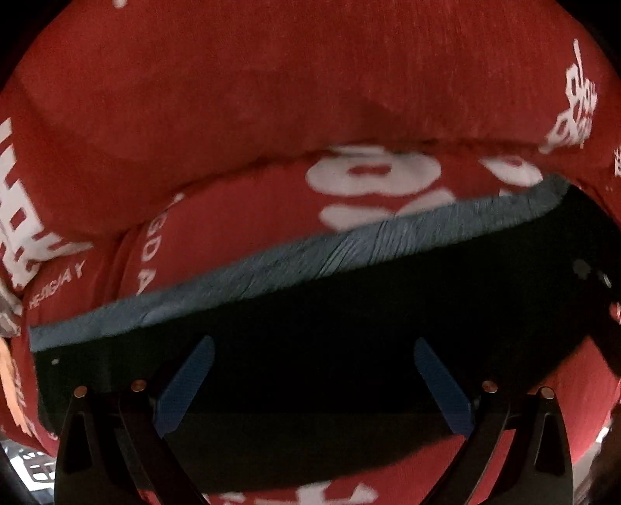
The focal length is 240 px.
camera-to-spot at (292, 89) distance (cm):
13.5
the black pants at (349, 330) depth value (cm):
14.9
